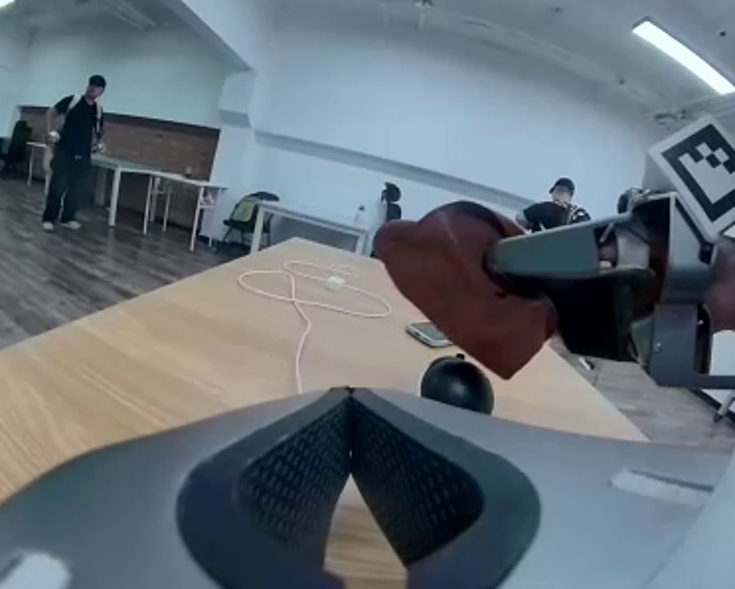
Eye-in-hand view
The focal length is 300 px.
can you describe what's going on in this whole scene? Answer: it's a wide-angle view over a light wooden table in a big room with white walls and a dark wood-look floor. a white cable, a phone-like device and a round black object are on the table, and another gripper on the right has a reddish-brown item in its jaws. two people in dark caps and dark tops are in the background, near some other tables and chairs.
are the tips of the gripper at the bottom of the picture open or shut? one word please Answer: shut
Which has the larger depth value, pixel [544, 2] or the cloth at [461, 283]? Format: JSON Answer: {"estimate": "pixel [544, 2]"}
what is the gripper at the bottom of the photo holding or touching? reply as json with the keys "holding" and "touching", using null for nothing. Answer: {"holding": null, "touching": null}
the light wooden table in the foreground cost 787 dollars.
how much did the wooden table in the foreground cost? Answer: the wooden table cost 787 dollars.
